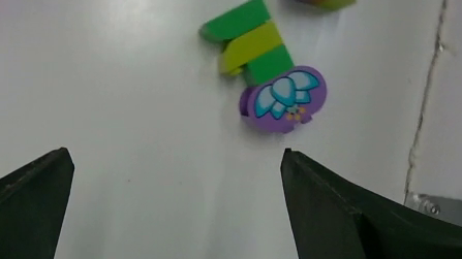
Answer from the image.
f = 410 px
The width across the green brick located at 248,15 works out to 2 cm.
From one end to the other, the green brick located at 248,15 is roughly 5 cm.
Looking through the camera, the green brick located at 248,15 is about 29 cm away.
